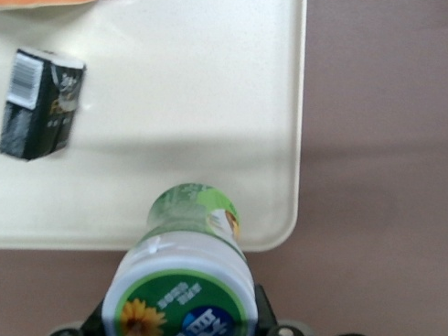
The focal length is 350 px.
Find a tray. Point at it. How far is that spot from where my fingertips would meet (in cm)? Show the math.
Where the fingertips would meet: pixel (189, 298), depth ≈ 15.5 cm
Tray: pixel (192, 93), depth ≈ 27.4 cm
Forward = object depth − fingertip depth = 27.4 − 15.5 = 11.9 cm
Right of the fingertips ≈ -0.5 cm
Down from the fingertips ≈ -11.8 cm
Straight-line distance = √(forward² + right² + down²) = √(11.9² + (-0.5)² + (-11.8)²) = 16.8 cm
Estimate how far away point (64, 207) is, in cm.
30.9
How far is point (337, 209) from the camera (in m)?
0.296
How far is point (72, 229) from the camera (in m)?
0.314
